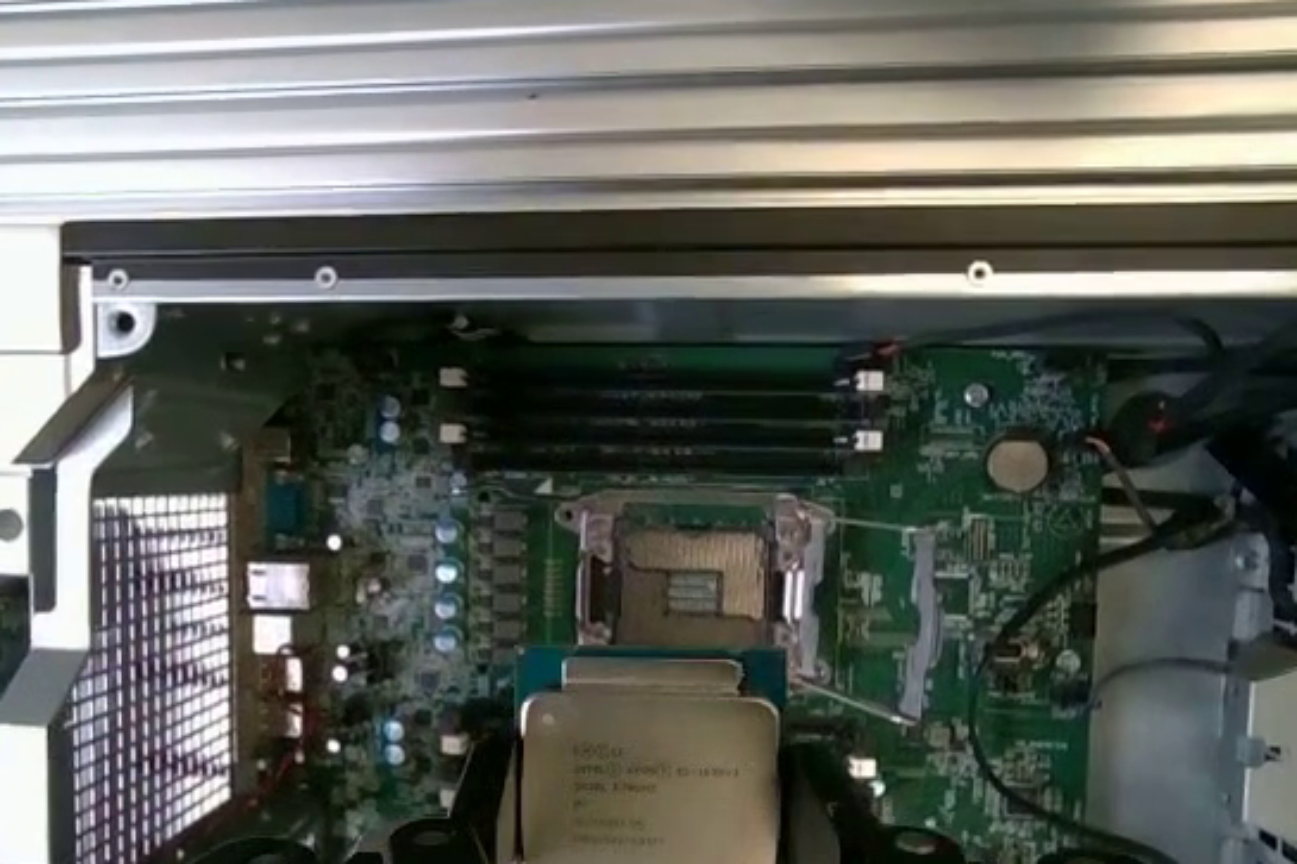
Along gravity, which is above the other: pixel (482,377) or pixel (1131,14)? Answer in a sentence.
Pixel (482,377) is higher.
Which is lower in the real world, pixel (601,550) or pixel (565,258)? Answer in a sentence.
It's pixel (601,550).
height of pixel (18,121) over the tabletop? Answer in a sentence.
Its height is 0.000 m.
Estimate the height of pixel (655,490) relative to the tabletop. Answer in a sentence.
Its height is 0.020 m.
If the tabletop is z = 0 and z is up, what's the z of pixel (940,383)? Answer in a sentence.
Its height is 0.018 m.
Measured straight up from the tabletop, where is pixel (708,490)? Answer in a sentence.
Its height is 0.020 m.
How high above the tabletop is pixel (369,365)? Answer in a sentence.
Its height is 0.019 m.
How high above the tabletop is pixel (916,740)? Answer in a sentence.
It's 0.015 m up.
